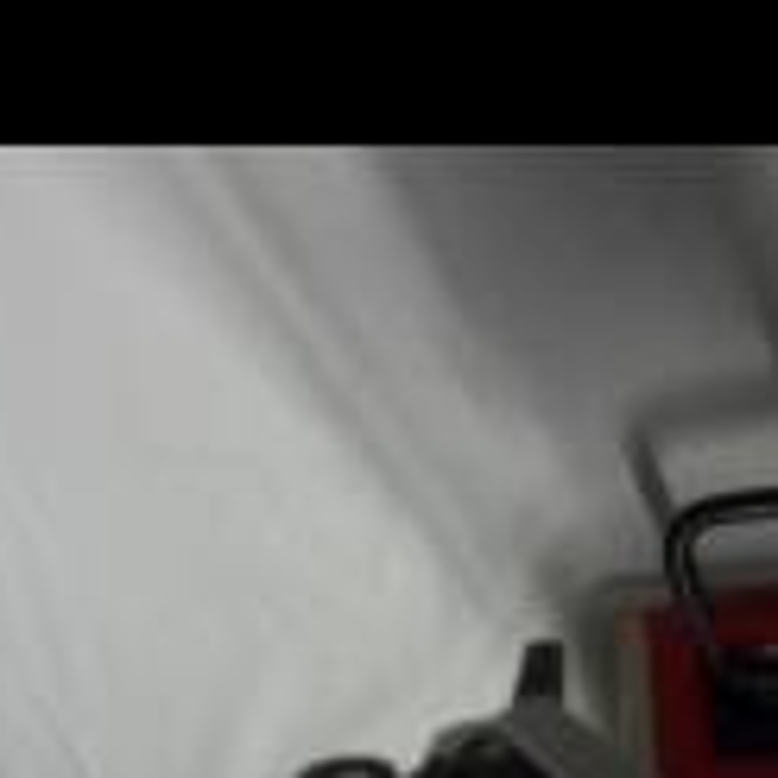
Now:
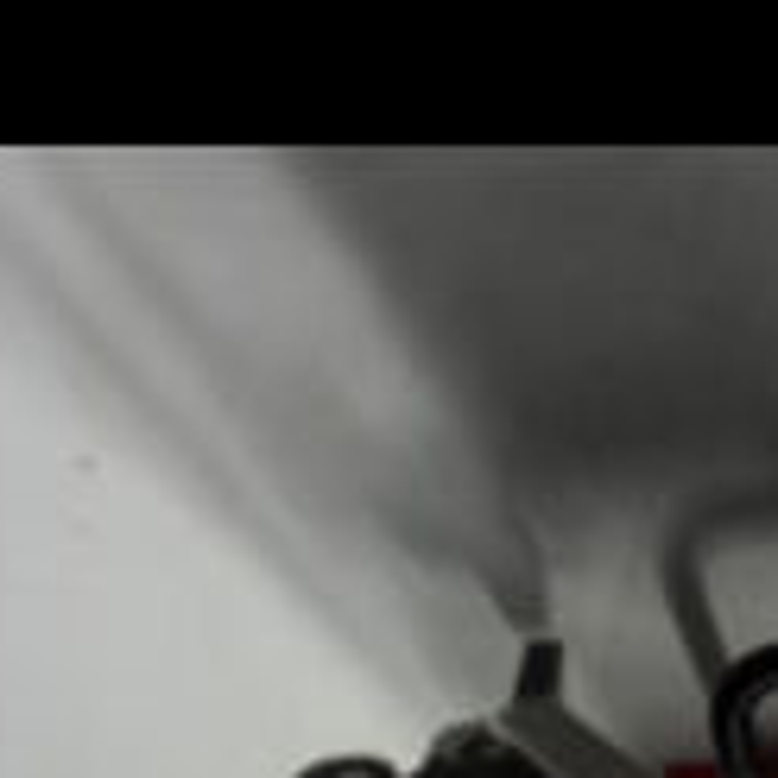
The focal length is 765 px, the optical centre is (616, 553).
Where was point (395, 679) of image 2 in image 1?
[402, 261]
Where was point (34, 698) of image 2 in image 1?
[87, 278]
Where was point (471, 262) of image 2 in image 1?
out of view
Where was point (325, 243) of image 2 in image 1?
out of view
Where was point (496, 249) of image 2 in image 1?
out of view
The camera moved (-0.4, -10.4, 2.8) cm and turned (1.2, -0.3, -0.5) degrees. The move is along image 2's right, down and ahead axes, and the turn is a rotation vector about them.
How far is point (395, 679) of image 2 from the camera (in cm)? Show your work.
In image 1: (402, 261)
Lens distortion: small
With the camera's turn undone = (402, 261) rotated by (-1.2, 0.3, 0.5) degrees = (410, 278)
Shift in y = 278 - 679 = -401 px
Pixels from centre = 278 - 553 = -275 px
Depth = (focal length × move down - pixels from centre × move ahead) / shift = (765 × (-10.4) - (-275) × 2.8) / (-401) = (-7956 - (-770)) / (-401) = -7186 / (-401) = 17.9 cm
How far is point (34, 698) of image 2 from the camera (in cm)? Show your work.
In image 1: (87, 278)
Lens distortion: small
With the camera's turn undone = (87, 278) rotated by (-1.2, 0.3, 0.5) degrees = (99, 292)
Shift in y = 292 - 698 = -406 px
Pixels from centre = 292 - 553 = -261 px
Depth = (focal length × move down - pixels from centre × move ahead) / shift = (765 × (-10.4) - (-261) × 2.8) / (-406) = (-7956 - (-730.8)) / (-406) = -7225.2 / (-406) = 17.8 cm
